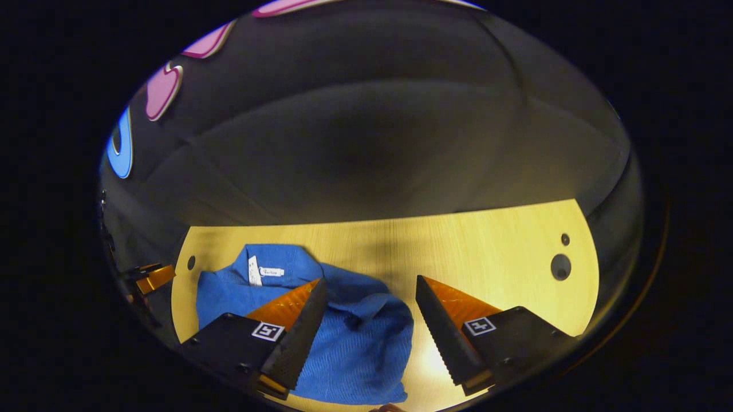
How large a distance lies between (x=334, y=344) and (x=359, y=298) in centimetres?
8.3

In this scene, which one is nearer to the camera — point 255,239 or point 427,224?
point 427,224

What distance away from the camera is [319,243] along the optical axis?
29.6 centimetres

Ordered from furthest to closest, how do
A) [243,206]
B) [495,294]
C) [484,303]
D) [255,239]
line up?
[255,239]
[243,206]
[495,294]
[484,303]

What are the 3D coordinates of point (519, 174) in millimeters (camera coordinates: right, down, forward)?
(199, -54, 174)

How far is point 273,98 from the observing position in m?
0.10

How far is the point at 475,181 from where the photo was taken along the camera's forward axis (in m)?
0.20

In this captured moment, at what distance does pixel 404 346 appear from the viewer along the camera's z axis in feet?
0.52

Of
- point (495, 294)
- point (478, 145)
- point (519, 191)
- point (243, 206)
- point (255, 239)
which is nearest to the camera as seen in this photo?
point (478, 145)

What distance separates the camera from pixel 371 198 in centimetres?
24.0

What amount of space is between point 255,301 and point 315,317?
0.22 meters

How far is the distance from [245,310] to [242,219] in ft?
0.69

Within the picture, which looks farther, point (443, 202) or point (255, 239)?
point (255, 239)

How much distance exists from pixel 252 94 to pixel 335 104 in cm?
7.1

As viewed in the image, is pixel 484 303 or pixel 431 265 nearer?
pixel 484 303

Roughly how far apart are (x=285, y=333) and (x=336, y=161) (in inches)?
6.61

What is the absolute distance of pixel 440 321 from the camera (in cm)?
8.4

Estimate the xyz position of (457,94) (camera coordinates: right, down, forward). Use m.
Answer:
(0.066, -0.098, 0.096)

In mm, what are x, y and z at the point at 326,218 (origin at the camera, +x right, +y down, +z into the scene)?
(-69, 14, 298)

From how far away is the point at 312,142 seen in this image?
0.15 metres

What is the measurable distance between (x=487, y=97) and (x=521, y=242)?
0.829ft

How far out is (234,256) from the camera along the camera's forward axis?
31.3cm

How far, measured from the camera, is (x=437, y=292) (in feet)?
0.37
